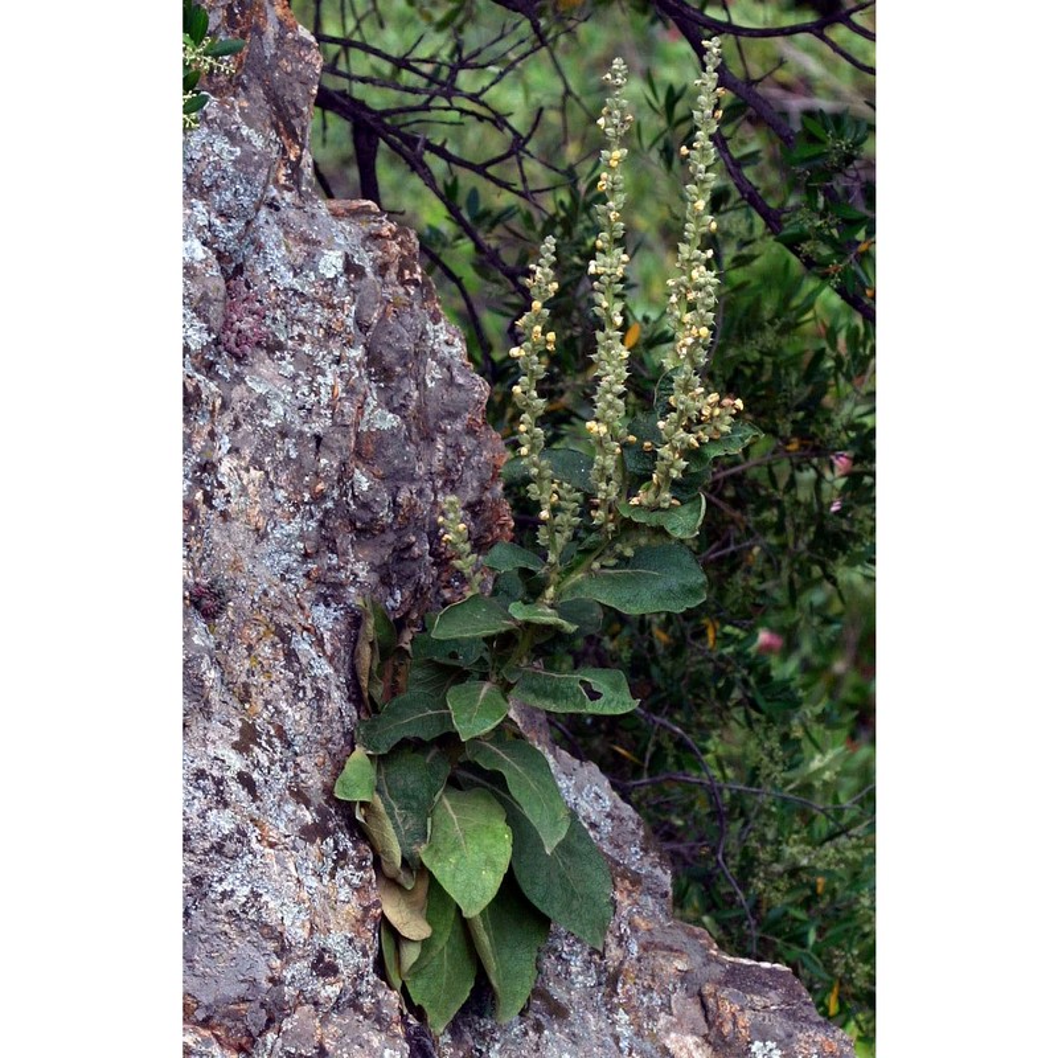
[request] camera to the green leaf near x=561, y=874 distance pls
(1) 222 centimetres
(2) 356 centimetres
(3) 138 centimetres
(4) 573 centimetres
[reply] 1
